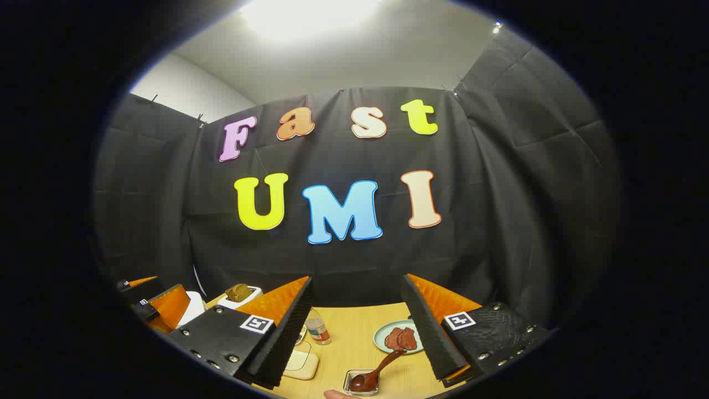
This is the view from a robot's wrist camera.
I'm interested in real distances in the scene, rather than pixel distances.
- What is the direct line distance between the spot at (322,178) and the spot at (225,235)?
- Roughly 67cm.
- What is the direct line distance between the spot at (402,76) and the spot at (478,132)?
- Roughly 159cm.
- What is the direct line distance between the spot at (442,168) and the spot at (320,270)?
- Roughly 83cm.
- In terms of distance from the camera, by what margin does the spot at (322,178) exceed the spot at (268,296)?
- Roughly 75cm.
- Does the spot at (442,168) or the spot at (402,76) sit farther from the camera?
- The spot at (402,76).
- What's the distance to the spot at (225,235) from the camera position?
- Roughly 80cm.
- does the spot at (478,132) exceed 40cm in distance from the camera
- Yes.
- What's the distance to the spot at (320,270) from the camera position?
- Roughly 78cm.
